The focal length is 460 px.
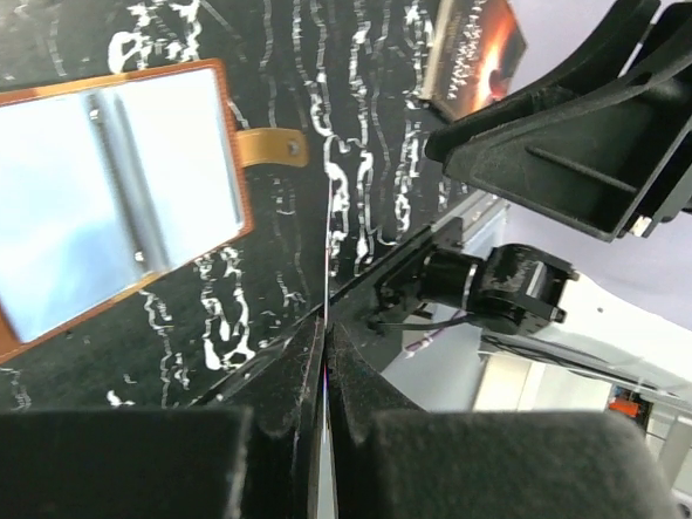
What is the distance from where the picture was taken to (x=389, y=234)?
0.460 meters

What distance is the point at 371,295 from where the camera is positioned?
459 millimetres

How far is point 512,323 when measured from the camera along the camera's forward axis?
44.7 cm

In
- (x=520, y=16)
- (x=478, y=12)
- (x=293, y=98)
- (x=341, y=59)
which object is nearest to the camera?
(x=293, y=98)

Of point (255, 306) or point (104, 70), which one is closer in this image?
point (104, 70)

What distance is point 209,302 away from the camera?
0.286 meters

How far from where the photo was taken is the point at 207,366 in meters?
0.297

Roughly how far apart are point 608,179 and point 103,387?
26.4cm

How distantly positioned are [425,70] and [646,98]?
29.0cm

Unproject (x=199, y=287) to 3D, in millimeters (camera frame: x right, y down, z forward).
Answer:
(-89, 17, 277)

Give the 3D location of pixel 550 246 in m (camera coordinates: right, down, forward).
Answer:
(0.321, -0.020, 0.729)

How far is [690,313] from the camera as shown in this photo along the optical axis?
623 millimetres

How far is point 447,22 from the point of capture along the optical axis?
443 mm

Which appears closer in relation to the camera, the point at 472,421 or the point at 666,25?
the point at 472,421

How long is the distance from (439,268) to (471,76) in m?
0.217

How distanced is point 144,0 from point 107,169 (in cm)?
8.2

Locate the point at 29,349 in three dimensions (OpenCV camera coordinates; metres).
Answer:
(-0.145, 0.041, 0.203)

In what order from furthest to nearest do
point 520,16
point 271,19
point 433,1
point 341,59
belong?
point 520,16 > point 433,1 > point 341,59 > point 271,19

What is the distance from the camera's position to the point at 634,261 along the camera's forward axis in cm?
65.7

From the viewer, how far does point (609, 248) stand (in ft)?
2.210

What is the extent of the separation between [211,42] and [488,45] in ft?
1.270

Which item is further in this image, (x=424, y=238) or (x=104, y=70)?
(x=424, y=238)

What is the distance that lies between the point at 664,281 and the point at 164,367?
657mm
